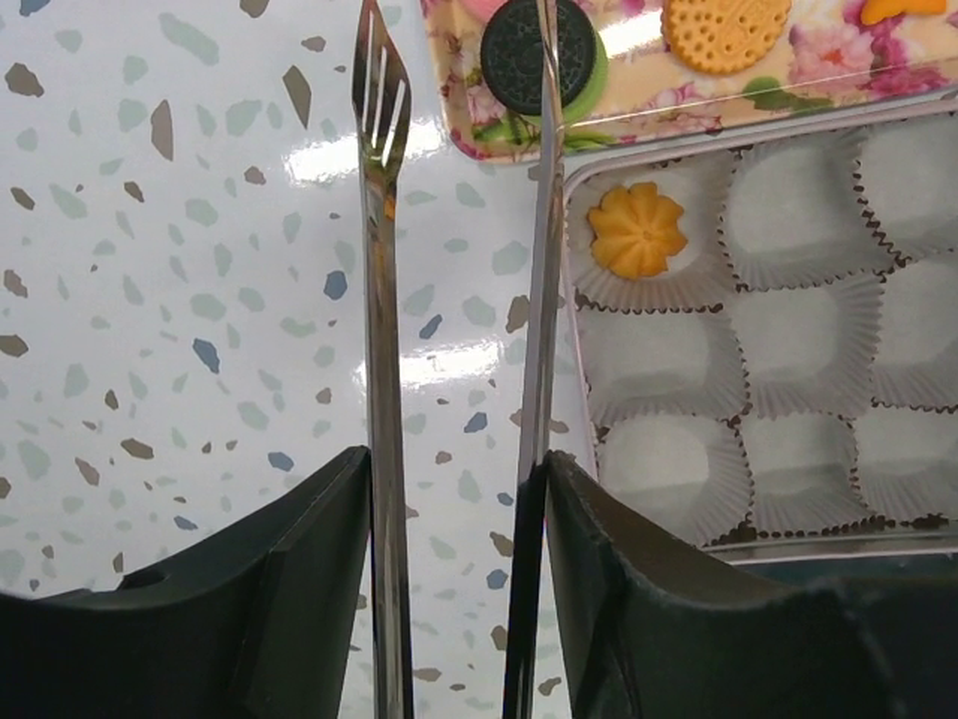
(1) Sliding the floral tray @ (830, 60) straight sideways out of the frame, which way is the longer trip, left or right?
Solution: Left.
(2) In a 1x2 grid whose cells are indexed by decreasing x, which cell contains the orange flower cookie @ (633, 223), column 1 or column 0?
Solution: Column 0.
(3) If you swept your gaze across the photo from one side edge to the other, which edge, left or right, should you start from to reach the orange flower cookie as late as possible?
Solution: Left.
